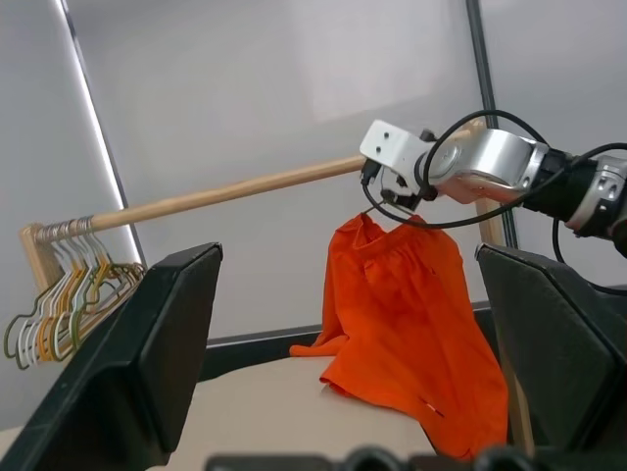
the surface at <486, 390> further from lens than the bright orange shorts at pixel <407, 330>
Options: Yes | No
No
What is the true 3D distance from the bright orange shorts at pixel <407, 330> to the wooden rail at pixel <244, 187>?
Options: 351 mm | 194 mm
351 mm
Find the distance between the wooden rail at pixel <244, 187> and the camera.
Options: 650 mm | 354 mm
650 mm
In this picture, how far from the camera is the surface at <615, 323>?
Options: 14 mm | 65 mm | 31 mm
65 mm
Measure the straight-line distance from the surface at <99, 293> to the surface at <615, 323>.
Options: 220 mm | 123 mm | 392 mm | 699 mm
699 mm
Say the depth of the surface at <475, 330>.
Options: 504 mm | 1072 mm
504 mm
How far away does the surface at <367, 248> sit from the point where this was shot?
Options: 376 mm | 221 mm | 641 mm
641 mm
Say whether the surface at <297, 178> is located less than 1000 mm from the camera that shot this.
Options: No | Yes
Yes
